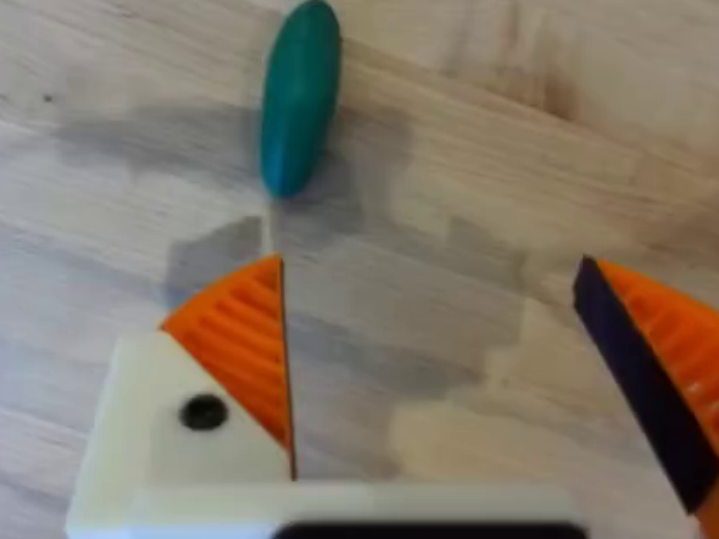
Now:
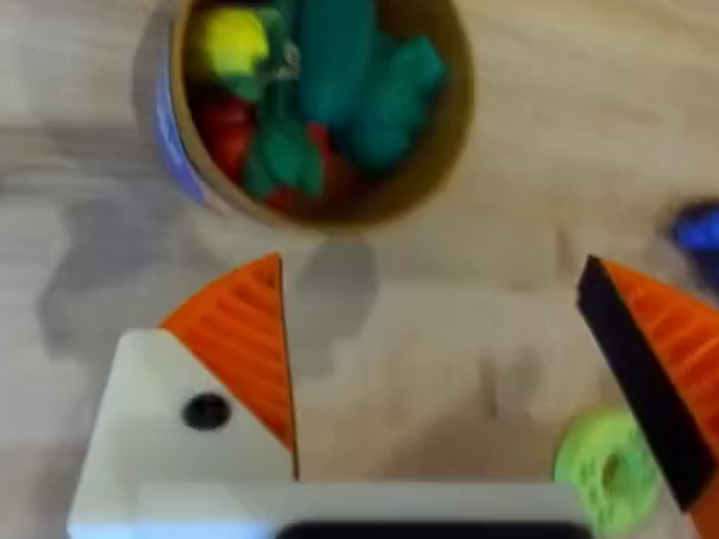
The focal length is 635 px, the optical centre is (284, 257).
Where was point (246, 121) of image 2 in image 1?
out of view
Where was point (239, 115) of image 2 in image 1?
out of view
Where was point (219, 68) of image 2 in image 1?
out of view
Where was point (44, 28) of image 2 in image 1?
out of view
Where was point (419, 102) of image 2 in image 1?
out of view
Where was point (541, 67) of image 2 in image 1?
out of view
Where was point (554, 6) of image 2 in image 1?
out of view
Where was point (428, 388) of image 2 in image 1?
out of view
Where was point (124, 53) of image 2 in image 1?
out of view
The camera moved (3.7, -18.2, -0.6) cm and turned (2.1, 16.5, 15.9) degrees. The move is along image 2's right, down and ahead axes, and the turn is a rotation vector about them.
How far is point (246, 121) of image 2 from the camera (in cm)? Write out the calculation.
Same point in image 1: out of view, so can't triangulate
Depth by eye ≈ 28.0 cm
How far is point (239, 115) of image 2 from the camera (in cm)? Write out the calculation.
Same point in image 1: out of view, so can't triangulate
Depth by eye ≈ 27.9 cm
